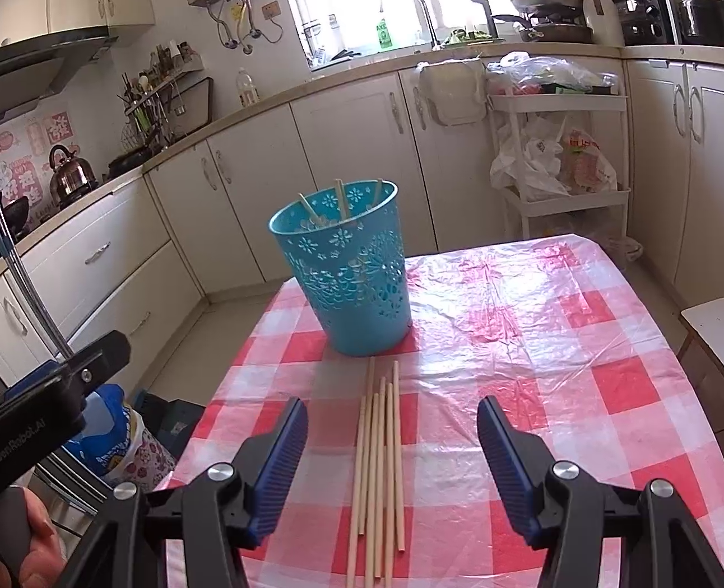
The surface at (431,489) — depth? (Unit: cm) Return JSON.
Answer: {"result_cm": 21.8}
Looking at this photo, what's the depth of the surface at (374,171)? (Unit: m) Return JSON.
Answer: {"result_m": 1.101}
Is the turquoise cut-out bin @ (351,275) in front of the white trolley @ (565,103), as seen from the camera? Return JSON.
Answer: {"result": true}
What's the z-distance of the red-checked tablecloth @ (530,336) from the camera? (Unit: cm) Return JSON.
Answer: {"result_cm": 31.5}
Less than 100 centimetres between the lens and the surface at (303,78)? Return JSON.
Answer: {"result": false}
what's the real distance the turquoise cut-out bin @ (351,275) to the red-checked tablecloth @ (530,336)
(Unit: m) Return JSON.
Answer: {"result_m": 0.188}
